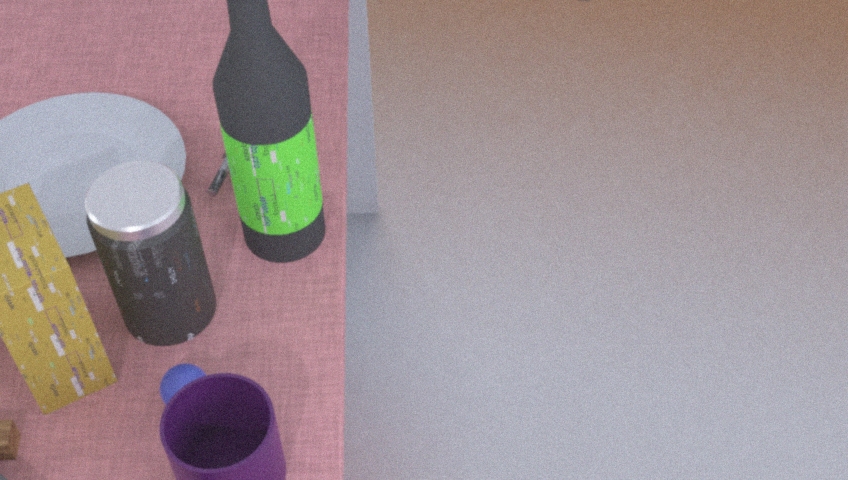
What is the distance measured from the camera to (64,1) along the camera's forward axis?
121.4 cm

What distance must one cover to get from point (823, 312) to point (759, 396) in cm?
22.5

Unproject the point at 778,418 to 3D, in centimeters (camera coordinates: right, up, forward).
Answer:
(57.5, -28.9, 171.3)

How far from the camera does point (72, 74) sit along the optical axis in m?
1.132

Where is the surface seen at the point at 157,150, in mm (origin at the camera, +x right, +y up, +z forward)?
(-263, 88, 1042)

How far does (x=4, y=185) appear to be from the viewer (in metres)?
1.021

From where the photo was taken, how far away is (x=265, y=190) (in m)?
0.888

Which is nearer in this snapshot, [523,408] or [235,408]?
[235,408]

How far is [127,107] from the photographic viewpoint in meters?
1.078

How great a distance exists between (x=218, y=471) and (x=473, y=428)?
3.286 ft

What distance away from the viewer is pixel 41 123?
3.503 ft

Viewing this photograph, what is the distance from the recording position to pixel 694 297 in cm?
187.2

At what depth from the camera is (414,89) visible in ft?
7.316

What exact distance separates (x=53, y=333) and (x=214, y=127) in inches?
13.38

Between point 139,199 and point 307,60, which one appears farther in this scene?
point 307,60

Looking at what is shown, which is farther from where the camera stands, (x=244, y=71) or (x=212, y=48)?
(x=212, y=48)

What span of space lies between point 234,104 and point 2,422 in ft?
1.016

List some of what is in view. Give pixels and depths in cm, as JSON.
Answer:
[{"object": "box", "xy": [45, 309], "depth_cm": 78.0}, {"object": "bolt", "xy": [219, 177], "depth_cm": 101.6}]
